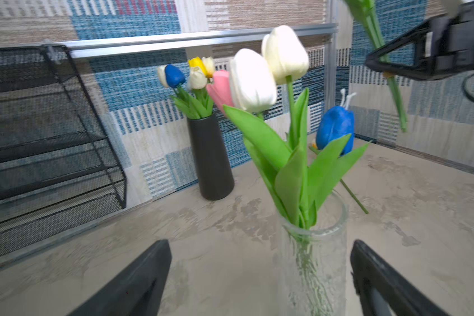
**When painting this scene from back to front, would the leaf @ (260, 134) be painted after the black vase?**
yes

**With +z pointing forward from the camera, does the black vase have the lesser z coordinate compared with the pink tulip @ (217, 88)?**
no

